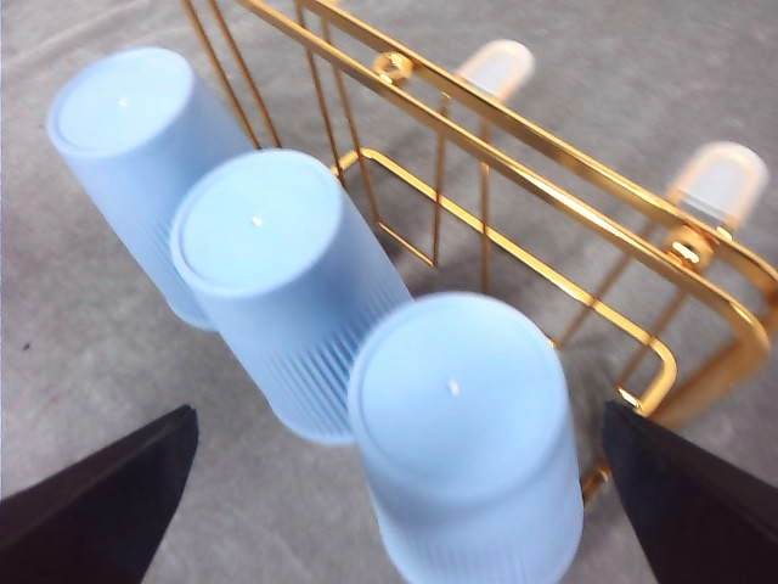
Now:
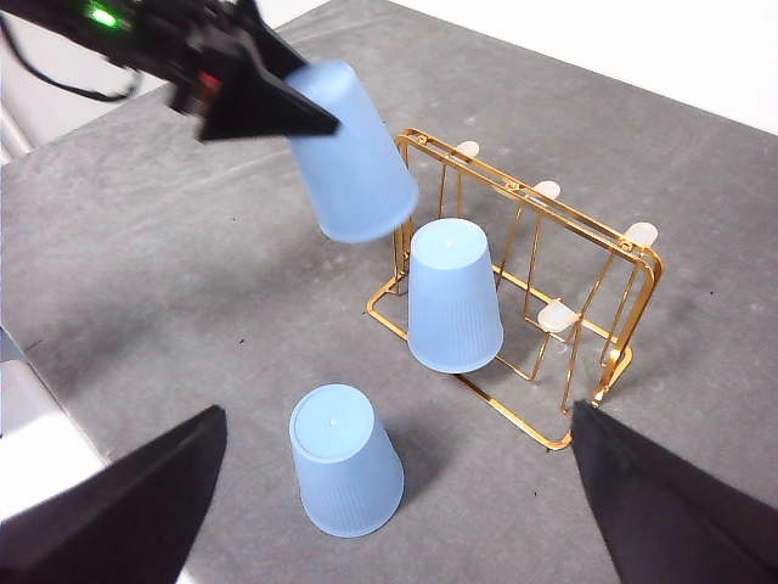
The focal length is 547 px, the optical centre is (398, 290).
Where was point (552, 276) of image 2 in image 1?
[540, 213]
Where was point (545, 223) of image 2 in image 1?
[535, 111]
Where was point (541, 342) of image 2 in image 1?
hidden
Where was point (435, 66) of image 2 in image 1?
out of view
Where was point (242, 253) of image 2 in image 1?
[44, 187]
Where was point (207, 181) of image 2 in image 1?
[11, 65]
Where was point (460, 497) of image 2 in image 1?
out of view
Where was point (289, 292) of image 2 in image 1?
[107, 255]
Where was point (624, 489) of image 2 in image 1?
on the gripper
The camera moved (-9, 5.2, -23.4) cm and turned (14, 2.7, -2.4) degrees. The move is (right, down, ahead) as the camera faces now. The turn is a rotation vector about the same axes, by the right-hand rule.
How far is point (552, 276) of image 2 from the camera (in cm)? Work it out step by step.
In image 1: (540, 213)
Lens distortion: small
Corrected for the turn = (540, 213) rotated by (-14, -2.7, 2.4) degrees = (513, 353)
Parallax in y = 353 - 276 = 77 px
Pixels from centre = 353 - 290 = 63 px
Depth = (focal length * move down - pixels from centre * move ahead) / parallax = (547 * 5.2 - 63 * (-23.4)) / 77 = (2844.4 - (-1474.2)) / 77 = 4318.6 / 77 = 56.1 cm
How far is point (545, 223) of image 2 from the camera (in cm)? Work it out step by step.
In image 1: (535, 111)
Lens distortion: small
Corrected for the turn = (535, 111) rotated by (-14, -2.7, 2.4) degrees = (506, 257)
Parallax in x = 506 - 545 = -39 px
Pixels from centre = 506 - 398 = 108 px
Depth = (focal length * move right - pixels from centre * move ahead) / parallax = (547 * (-9) - 108 * (-23.4)) / (-39) = (-4923 - (-2527.2)) / (-39) = -2395.8 / (-39) = 61.4 cm
